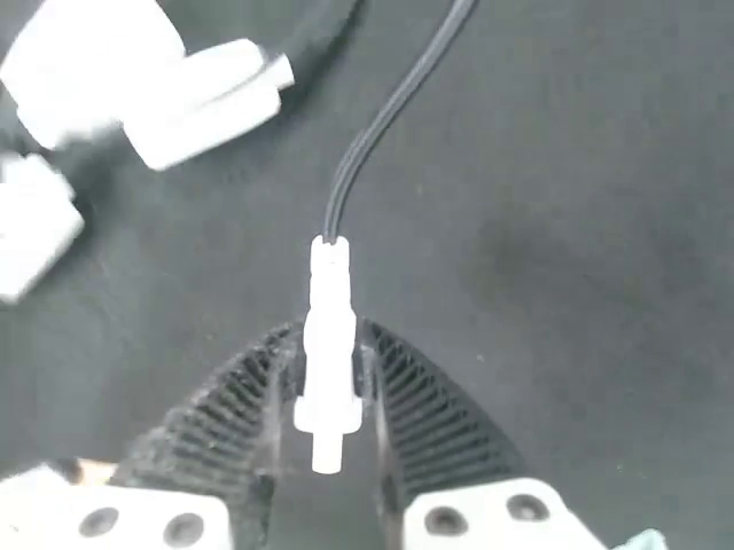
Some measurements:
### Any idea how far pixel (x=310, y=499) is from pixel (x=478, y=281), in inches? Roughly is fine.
5 in.

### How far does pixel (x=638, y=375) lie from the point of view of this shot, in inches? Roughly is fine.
10 in.

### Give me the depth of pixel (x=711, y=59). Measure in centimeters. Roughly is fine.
21 cm.

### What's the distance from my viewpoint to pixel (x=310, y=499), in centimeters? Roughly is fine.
25 cm.

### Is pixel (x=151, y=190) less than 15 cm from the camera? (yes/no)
No.

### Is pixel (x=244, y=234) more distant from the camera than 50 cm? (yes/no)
No.

